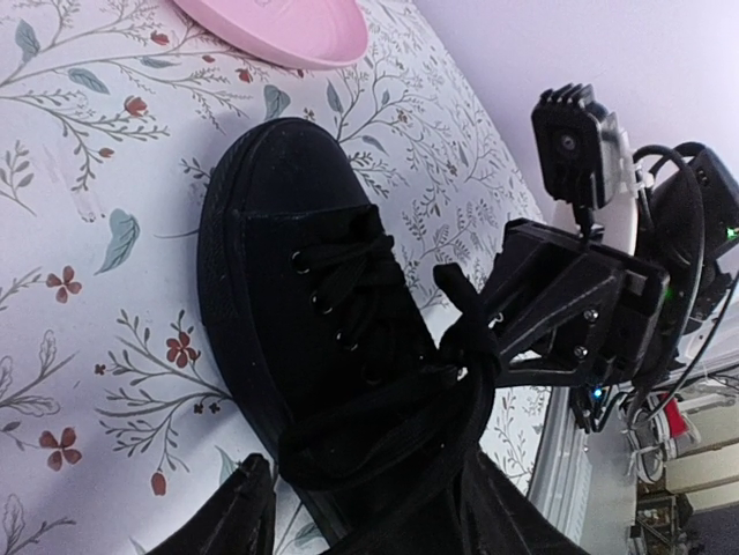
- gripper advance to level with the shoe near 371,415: 1.4 inches
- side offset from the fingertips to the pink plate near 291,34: Left: 2.1 inches
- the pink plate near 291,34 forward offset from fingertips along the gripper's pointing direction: 9.1 inches
